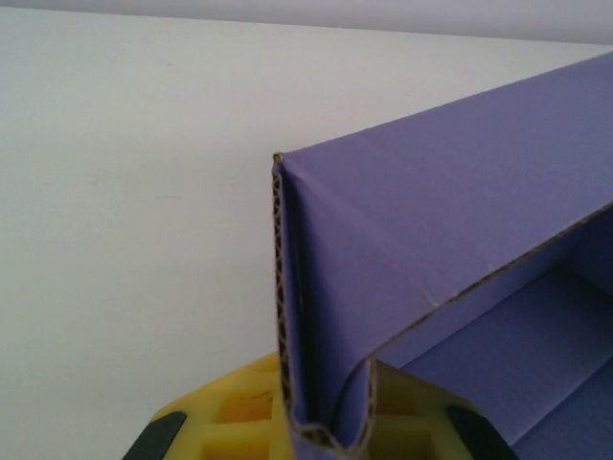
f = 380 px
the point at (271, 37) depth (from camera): 42 centimetres
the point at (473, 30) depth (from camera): 50 centimetres
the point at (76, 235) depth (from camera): 26 centimetres
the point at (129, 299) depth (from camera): 25 centimetres
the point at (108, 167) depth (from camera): 30 centimetres
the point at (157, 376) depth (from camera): 22 centimetres
